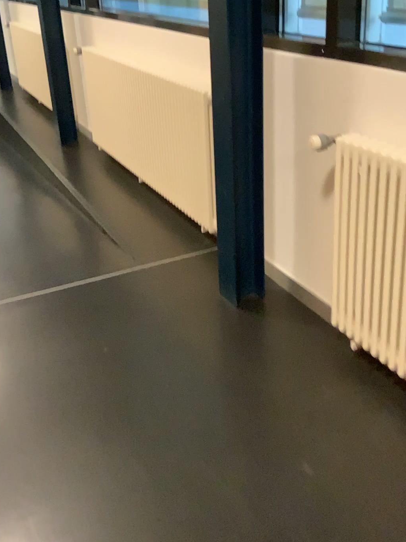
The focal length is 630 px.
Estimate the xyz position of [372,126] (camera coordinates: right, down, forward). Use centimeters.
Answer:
(57, -49, 212)

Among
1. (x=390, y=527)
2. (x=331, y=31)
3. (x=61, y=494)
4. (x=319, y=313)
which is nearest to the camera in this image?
(x=390, y=527)

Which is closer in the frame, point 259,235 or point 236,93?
point 236,93

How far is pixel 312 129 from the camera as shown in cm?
245

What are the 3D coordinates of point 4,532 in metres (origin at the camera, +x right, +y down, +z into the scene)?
(-0.55, 0.73, 1.80)

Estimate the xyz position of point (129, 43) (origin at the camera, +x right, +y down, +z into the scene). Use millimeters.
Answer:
(-487, -1503, 4092)

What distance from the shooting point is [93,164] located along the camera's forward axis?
4879 mm

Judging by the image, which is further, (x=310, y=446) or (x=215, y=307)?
(x=215, y=307)

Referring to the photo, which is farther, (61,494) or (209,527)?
(61,494)

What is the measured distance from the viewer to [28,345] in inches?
105

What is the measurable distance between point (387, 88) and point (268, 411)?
1.15 meters

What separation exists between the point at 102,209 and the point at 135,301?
1258mm

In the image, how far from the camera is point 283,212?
282 centimetres

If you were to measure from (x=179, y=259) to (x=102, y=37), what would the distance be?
6.91 ft

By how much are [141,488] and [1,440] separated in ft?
1.78

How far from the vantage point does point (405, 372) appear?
6.98 ft

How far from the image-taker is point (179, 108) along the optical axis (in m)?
3.34

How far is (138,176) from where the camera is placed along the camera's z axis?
14.2 ft

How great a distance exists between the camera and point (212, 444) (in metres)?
2.08

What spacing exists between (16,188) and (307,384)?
133 inches

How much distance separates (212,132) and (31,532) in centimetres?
171

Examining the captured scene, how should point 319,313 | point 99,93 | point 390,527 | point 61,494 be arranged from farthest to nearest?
point 99,93 → point 319,313 → point 61,494 → point 390,527

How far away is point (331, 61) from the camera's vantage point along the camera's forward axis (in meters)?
2.23
